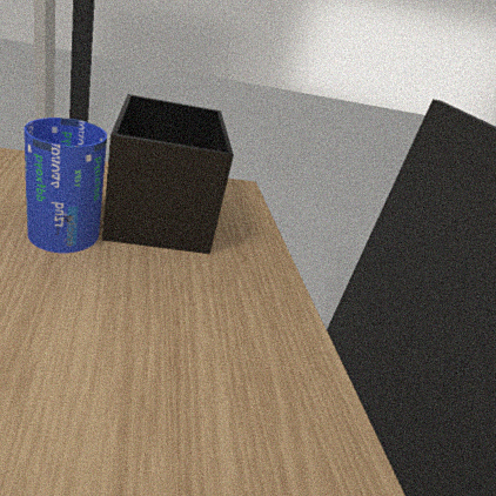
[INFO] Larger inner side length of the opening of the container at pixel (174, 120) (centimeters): 18 cm
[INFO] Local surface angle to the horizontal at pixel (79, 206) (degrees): 90°
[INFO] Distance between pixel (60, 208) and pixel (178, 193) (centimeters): 15 cm
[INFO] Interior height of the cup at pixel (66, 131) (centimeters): 14 cm
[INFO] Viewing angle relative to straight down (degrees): 59°
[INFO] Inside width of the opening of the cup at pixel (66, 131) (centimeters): 9 cm
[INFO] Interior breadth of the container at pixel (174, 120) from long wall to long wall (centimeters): 14 cm
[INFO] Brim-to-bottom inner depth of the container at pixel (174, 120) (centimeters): 15 cm
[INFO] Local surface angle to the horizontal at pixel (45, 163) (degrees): 90°
